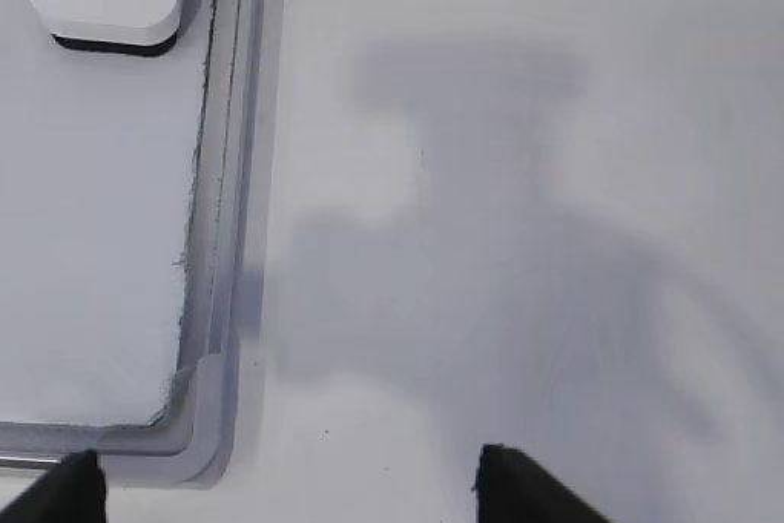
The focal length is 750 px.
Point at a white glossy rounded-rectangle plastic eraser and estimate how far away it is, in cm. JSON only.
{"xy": [137, 23], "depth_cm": 30.8}
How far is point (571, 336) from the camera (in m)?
0.302
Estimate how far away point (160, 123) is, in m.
0.320
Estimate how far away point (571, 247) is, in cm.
31.5
